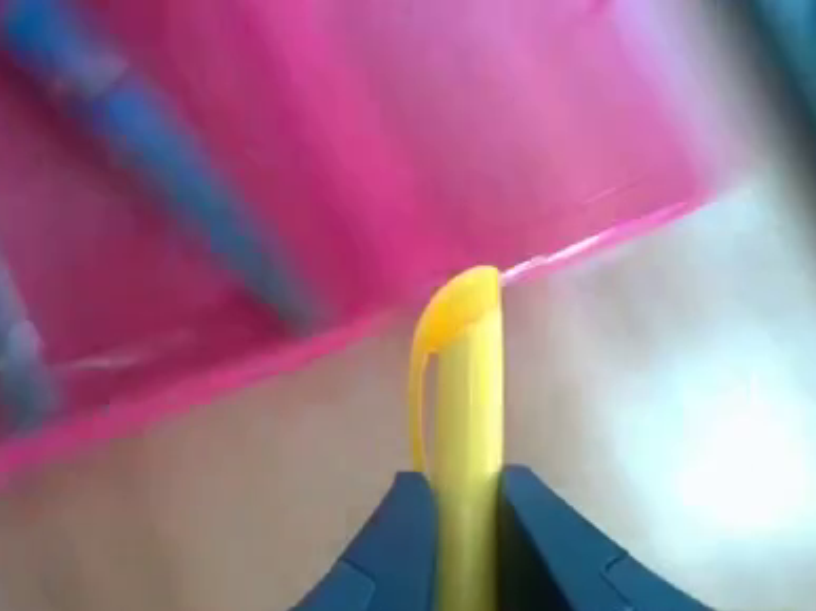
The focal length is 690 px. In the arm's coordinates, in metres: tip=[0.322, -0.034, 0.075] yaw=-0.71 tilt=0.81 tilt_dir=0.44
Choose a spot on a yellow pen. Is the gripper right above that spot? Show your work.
Yellow pen: pixel (456, 336)
Going straight down, the gripper lands at: (300, 560)
Gap right in the image ≈ -0.008 m (measured in the arm's xy plane; from this camera angle, the point appears right of the landing spot)
Gap up in the image ≈ 0.020 m
Image right, in the arm's axes = (cos(yaw), sin(yaw)) = (cos(-0.71), sin(-0.71)) = (0.758, -0.652)
Image up, in the arm's axes = (-sin(yaw), cos(yaw)) = (0.652, 0.758)
Move = gap right × image right + gap up × image up = -0.008 × (0.758, -0.652) + 0.020 × (0.652, 0.758) = (0.007, 0.020) m
Target = tip + move = (0.322, -0.034) + (0.007, 0.020) = (0.329, -0.014) m
Length of the move = √(0.007² + 0.020²) = 0.021 m
Lined up (within 0.02 m)? 0.021 ≥ 0.02, so no
